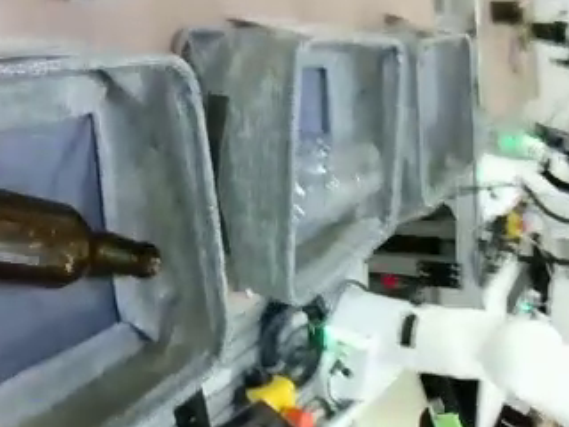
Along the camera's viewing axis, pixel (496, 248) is 2311 mm out.
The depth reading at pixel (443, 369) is 1000 mm.
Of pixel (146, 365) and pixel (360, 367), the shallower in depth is pixel (146, 365).
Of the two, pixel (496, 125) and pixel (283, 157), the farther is pixel (496, 125).
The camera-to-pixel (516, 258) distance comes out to 2522 mm.
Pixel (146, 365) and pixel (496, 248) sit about 2055 mm from each other.
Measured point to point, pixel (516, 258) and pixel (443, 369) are 1672 mm apart.
